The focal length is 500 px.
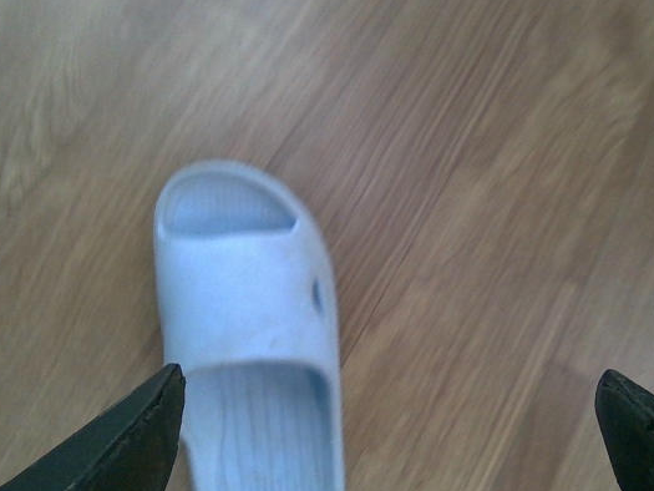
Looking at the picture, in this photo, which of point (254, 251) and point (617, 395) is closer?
point (617, 395)

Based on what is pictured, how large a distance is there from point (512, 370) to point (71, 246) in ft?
0.930

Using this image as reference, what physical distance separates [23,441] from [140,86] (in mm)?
215

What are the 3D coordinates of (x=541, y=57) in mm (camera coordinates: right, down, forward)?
(161, -140, 370)

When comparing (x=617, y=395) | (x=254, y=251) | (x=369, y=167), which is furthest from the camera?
(x=369, y=167)

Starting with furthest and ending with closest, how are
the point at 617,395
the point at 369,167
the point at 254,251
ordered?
the point at 369,167, the point at 254,251, the point at 617,395

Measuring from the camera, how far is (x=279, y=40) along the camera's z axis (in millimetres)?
340

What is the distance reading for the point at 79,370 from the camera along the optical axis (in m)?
0.279

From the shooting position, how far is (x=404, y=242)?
0.325 m

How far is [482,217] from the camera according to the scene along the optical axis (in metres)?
0.336

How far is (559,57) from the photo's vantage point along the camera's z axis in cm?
37.3

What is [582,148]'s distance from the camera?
1.180ft

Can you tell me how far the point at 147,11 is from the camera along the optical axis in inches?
13.00

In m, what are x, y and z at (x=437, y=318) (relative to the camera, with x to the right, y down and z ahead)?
(0.072, 0.048, 0.318)

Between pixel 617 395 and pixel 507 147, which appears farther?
pixel 507 147

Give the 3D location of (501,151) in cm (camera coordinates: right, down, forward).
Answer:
(12.3, -6.6, 34.7)

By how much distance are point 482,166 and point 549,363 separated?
5.61 inches

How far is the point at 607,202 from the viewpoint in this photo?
35.5 cm

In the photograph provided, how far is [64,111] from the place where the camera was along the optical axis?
0.307 metres

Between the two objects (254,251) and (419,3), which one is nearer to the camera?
(254,251)

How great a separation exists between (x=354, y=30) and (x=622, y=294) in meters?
0.266

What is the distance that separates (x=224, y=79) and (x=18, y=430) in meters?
0.237

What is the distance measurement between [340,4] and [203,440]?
298 mm
